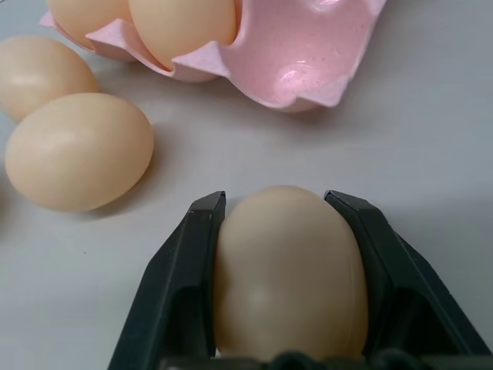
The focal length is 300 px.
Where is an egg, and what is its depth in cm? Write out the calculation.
Position in the image: (78, 153)
Opposite edges: (79, 94), (79, 210)
Size in the image = 210 - 94 = 116 px
Physical size ≈ 3.9 cm
Depth = focal length × physical size / size in the image = 300 × 3.9 / 116 = 10.1 cm
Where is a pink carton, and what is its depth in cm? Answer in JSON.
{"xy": [293, 58], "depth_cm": 11.4}
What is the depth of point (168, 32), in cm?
10.0
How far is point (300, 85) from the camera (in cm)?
11.5
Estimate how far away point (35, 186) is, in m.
0.094
